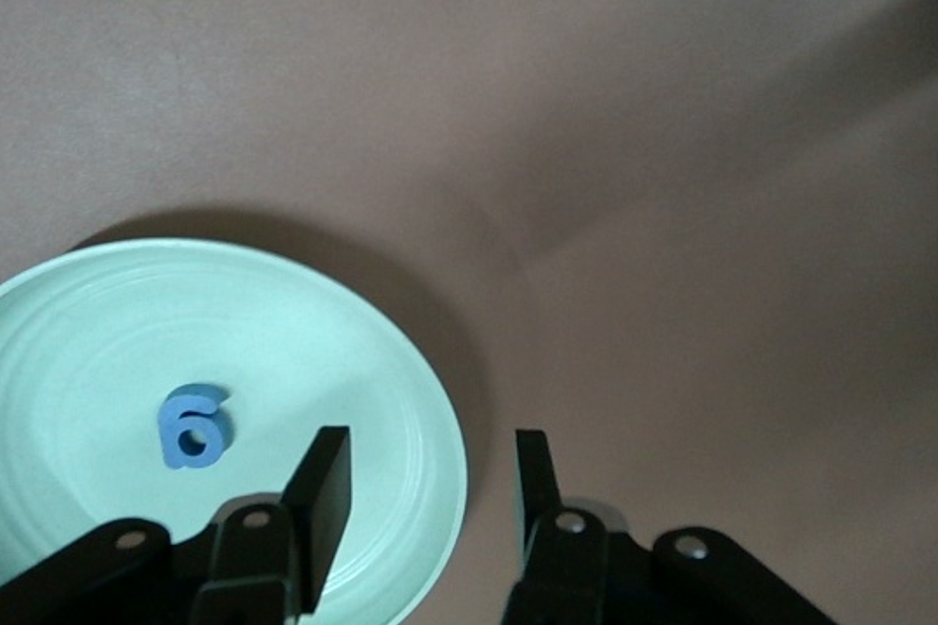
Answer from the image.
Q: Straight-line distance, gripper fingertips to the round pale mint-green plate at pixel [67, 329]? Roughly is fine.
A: Roughly 6 inches.
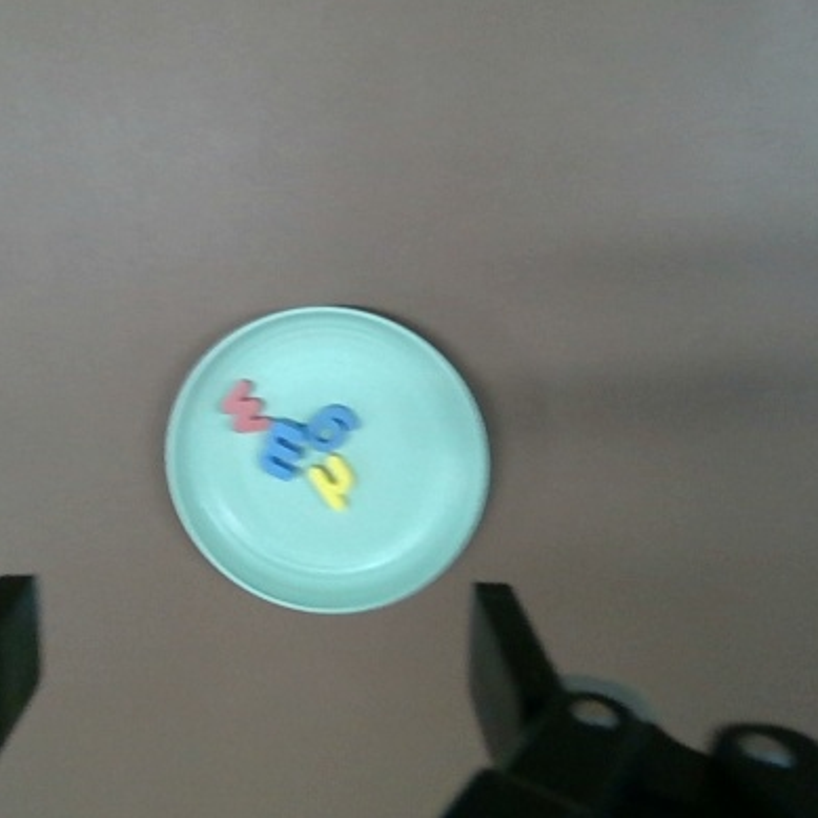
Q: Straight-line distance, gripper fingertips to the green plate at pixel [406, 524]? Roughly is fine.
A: Roughly 15 inches.
